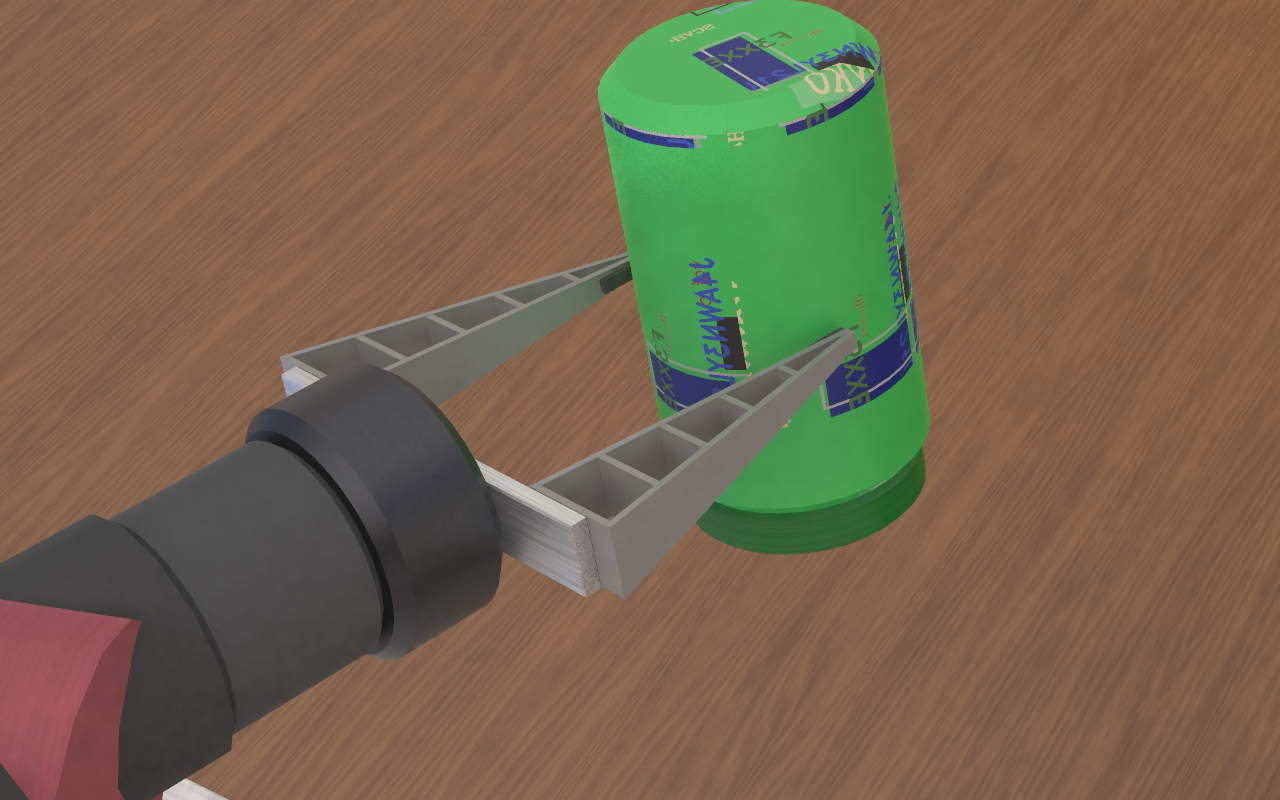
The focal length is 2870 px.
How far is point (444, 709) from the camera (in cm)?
198.5
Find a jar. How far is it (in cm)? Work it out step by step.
Pixel: (774, 255)
Opposite edges: (637, 302), (907, 253)
Size in pixels = √((907 - 637)² + (302 - 253)²) = 274 px
Real size ≈ 7.9 cm
Distance from the camera = focal length · real size / size in pixels = 2870 · 7.9 / 274 = 82.7 cm
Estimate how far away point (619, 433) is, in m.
2.188
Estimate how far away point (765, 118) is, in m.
0.774
